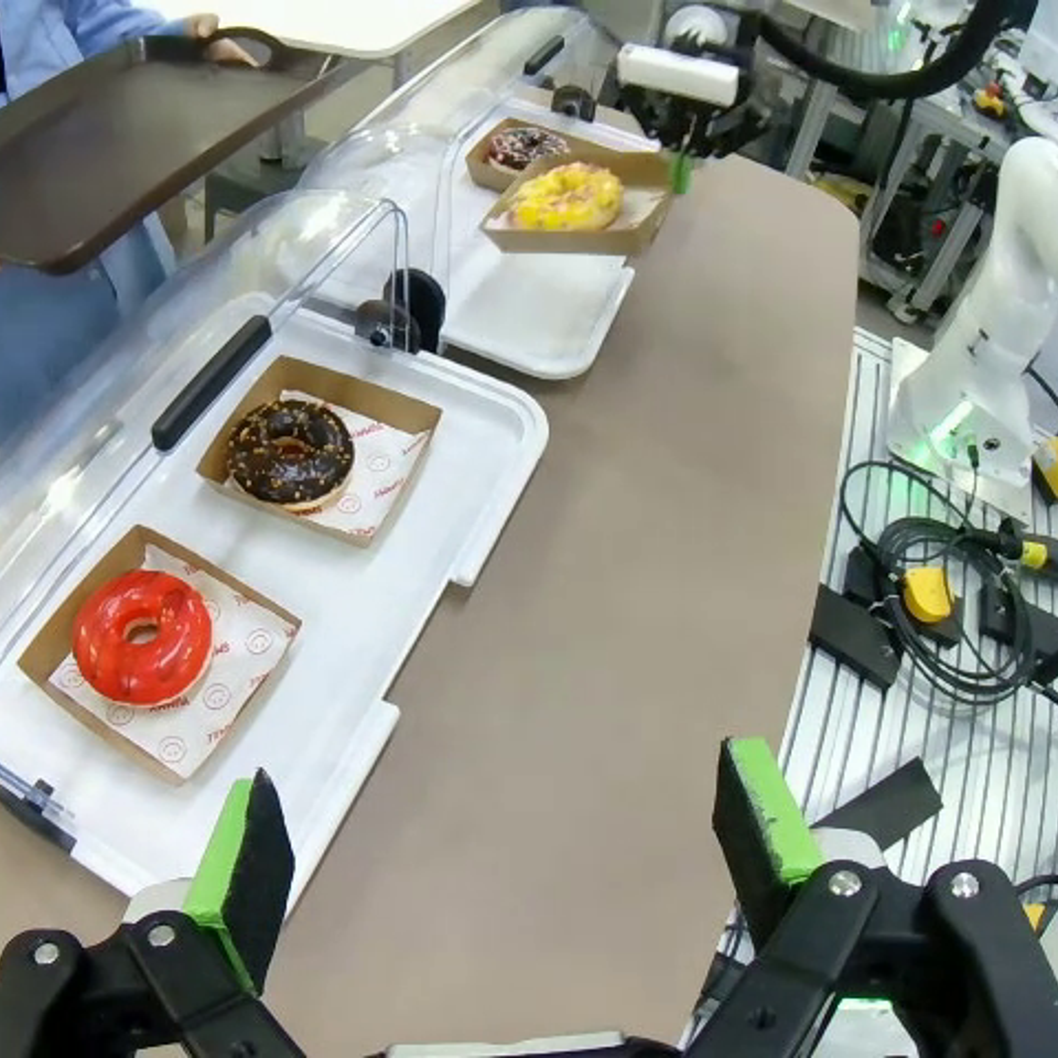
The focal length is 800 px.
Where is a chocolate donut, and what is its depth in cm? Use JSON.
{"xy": [289, 450], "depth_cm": 57.3}
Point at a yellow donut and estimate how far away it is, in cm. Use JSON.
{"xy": [574, 197], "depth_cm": 60.6}
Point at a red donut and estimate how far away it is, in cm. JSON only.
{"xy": [144, 633], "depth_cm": 49.2}
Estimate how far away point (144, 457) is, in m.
0.38
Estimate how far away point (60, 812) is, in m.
0.42
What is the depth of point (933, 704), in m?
0.68
